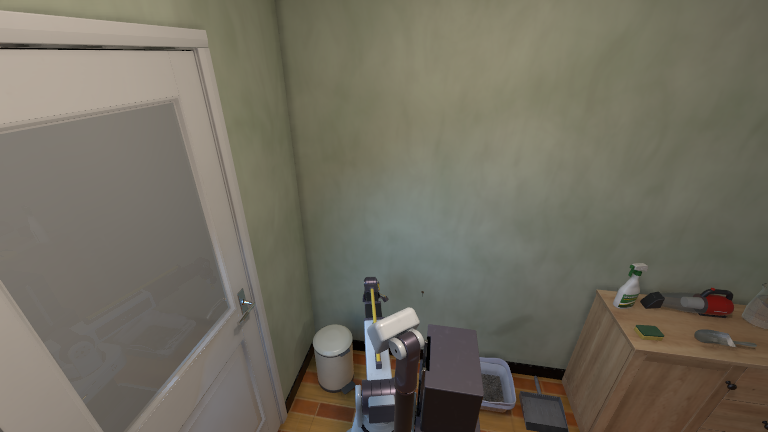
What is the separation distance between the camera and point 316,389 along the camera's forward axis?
2.11 meters

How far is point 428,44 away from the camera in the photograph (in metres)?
1.42

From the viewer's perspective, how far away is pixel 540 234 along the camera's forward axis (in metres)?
1.74

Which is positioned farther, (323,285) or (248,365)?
(323,285)

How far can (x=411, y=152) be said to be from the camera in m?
1.65

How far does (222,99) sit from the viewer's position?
1148 millimetres

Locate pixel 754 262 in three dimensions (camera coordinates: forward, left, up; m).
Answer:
(1.621, -1.887, -0.237)

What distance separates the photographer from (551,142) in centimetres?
152.0

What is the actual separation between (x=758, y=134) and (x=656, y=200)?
43.4 centimetres

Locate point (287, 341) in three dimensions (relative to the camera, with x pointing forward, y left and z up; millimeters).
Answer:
(1896, 575, -748)

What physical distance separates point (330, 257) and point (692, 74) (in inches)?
77.52

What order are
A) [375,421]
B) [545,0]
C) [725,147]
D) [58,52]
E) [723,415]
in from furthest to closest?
1. [723,415]
2. [725,147]
3. [545,0]
4. [375,421]
5. [58,52]

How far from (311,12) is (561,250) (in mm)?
1749

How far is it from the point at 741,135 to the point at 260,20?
2.13 meters

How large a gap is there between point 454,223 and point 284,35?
127.8 centimetres

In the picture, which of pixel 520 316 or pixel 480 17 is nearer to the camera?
pixel 480 17

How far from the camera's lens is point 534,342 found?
2.09 metres

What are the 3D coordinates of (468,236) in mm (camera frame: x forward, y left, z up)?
(1818, -483, -117)

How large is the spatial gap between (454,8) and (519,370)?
222.8 centimetres

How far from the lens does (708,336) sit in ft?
4.94

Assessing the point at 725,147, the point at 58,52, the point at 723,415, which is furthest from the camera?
the point at 723,415

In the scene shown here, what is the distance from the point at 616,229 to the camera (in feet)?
5.44

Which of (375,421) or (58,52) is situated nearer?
(58,52)
